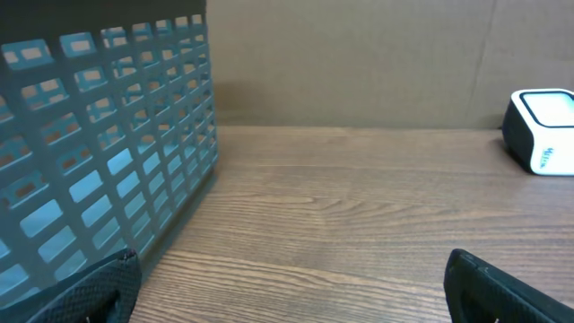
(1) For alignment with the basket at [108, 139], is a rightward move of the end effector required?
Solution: no
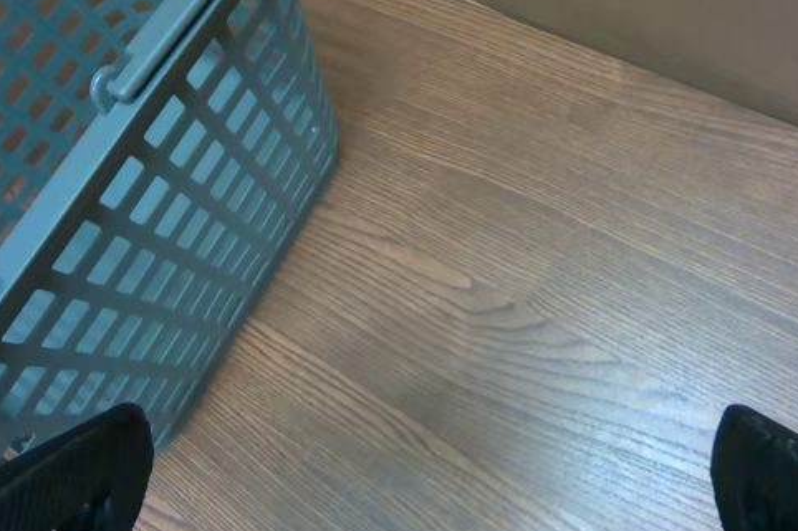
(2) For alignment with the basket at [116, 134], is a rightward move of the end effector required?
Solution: no
